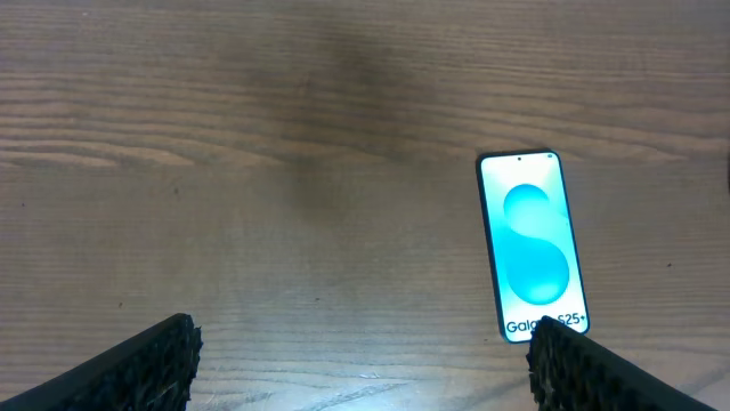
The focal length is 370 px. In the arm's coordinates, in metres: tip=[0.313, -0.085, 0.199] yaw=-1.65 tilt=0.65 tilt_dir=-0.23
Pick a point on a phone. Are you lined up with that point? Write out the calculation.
Phone: at (526, 211)
Where the gripper would land if lowered vertically: (336, 295)
Offset right in the picture ≈ 0.159 m
Offset up in the picture ≈ 0.070 m
Picture right, in the arm's axes = (cos(yaw), sin(yaw)) = (cos(-1.65), sin(-1.65)) = (-0.079, -0.997)
Picture up, in the arm's axes = (-sin(yaw), cos(yaw)) = (0.997, -0.079)
Move = offset right × picture right + offset up × picture up = 0.159 × (-0.079, -0.997) + 0.070 × (0.997, -0.079) = (0.057, -0.164) m
Goal = tip + move = (0.313, -0.085) + (0.057, -0.164) = (0.370, -0.249) m
Length of the move = √(0.057² + (-0.164)²) = 0.174 m
Lined up (within 0.02 m)? 0.174 ≥ 0.02, so no
